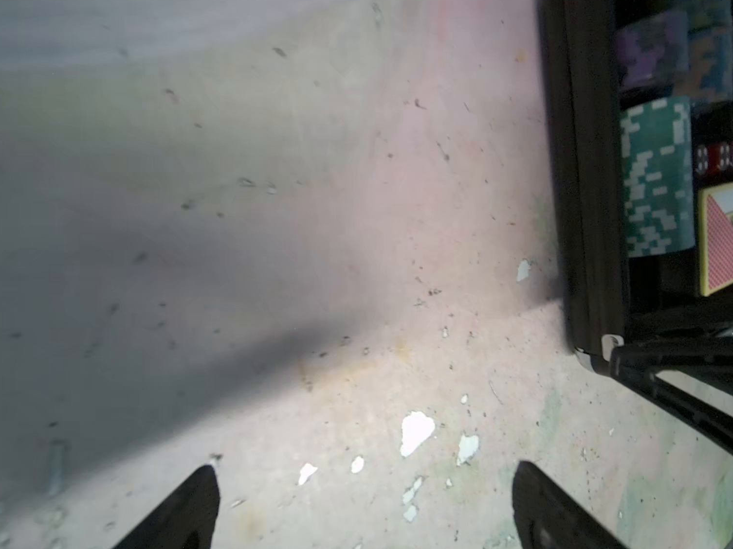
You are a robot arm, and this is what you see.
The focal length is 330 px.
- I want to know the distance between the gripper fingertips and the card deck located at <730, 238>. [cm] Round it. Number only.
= 27
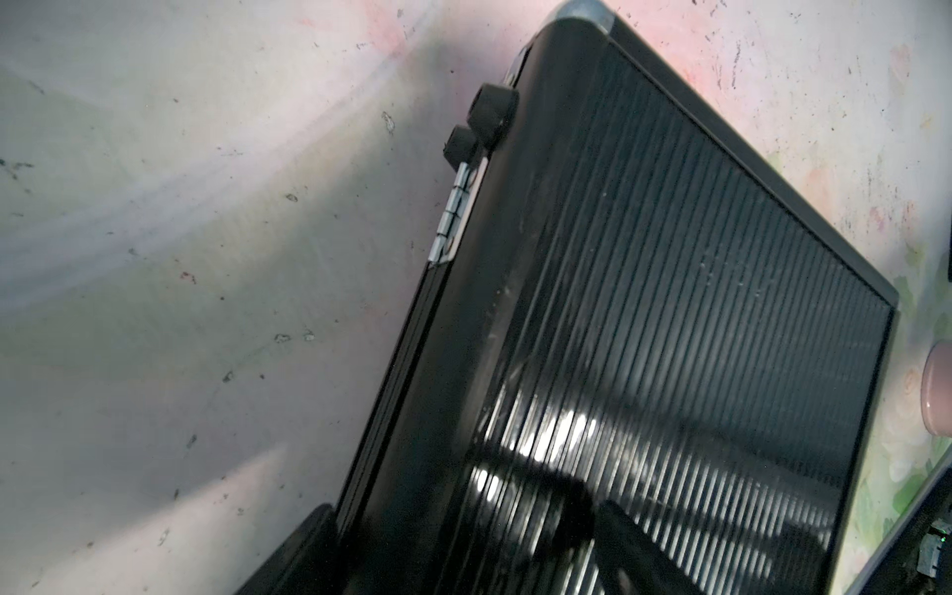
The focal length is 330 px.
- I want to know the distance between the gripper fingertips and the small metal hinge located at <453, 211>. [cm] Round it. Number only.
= 8
